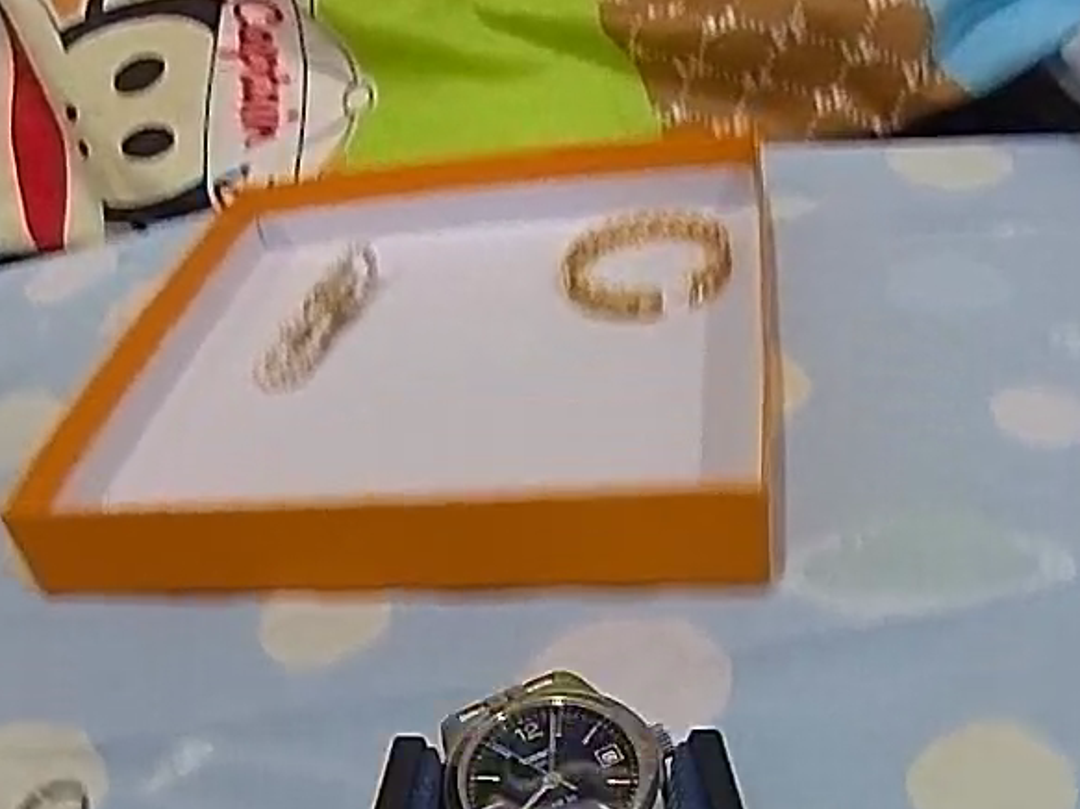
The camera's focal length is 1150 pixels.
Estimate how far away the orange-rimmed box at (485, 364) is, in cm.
37.0
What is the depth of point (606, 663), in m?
0.263
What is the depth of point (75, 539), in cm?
29.6
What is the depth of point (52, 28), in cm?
51.0
